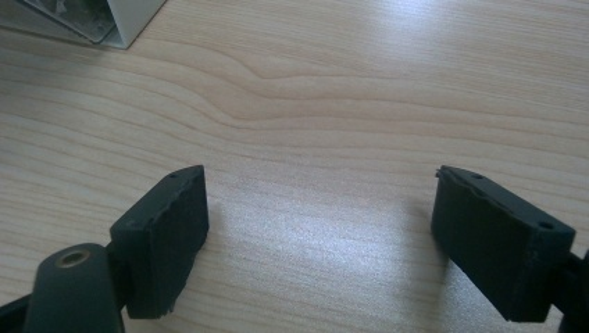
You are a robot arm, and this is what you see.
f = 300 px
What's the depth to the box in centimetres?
It's about 14.3 cm away.
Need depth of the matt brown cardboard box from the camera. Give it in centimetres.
I don't see a matt brown cardboard box.
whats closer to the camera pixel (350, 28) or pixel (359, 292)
pixel (359, 292)
